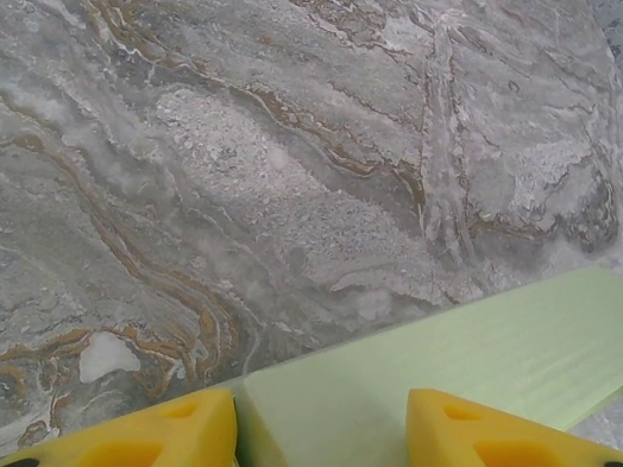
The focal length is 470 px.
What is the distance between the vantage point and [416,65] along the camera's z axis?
0.335 metres

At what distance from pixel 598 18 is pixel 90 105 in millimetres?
664

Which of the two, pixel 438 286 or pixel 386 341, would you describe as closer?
pixel 386 341

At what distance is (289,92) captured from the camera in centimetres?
26.6

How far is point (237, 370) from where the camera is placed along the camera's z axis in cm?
20.0

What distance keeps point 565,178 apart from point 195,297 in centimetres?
33.6

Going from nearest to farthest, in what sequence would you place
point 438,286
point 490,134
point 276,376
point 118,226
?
point 276,376
point 118,226
point 438,286
point 490,134

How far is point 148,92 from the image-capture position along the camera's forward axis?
221mm

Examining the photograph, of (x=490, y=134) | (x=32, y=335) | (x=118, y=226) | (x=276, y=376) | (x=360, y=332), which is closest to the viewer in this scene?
(x=276, y=376)

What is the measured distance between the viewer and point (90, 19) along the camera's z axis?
21.7 cm

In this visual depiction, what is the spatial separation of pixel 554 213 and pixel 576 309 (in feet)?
0.771

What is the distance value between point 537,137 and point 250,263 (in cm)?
29.5

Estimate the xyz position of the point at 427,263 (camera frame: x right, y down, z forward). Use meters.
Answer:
(0.069, 0.018, 0.279)

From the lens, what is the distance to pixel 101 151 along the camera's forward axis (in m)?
0.200

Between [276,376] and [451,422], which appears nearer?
[451,422]

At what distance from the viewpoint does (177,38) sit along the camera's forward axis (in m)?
0.238

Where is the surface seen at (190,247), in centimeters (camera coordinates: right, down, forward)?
(-5.4, 0.6, 20.7)

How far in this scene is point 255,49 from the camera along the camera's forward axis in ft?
0.862

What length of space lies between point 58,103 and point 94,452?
0.173 m

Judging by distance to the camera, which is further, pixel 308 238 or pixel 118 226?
pixel 308 238

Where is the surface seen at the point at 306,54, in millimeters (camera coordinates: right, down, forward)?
(-3, -108, 282)

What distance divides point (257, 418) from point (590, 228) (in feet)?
1.279

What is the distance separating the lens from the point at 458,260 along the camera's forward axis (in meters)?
0.294
